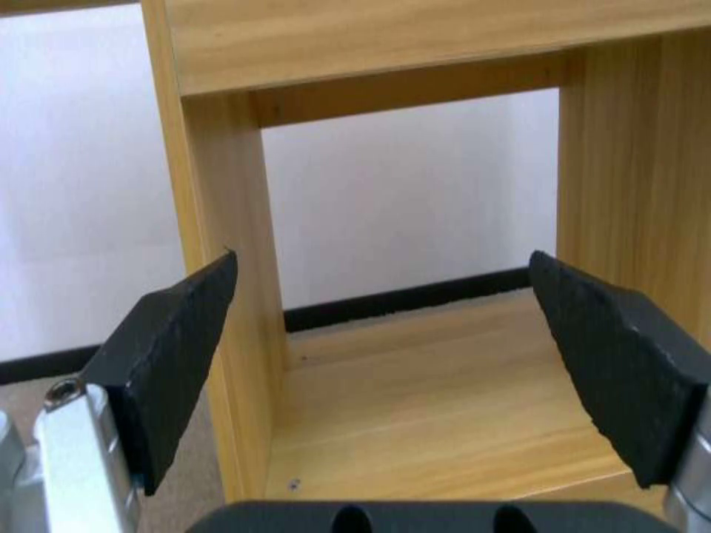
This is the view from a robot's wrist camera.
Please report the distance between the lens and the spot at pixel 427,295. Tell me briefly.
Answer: Relative to the camera, the spot at pixel 427,295 sits at a depth of 102.4 cm.
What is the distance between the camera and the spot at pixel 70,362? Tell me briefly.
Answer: From where the picture was taken, the spot at pixel 70,362 is about 101.9 cm away.
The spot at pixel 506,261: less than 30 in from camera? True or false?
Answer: false
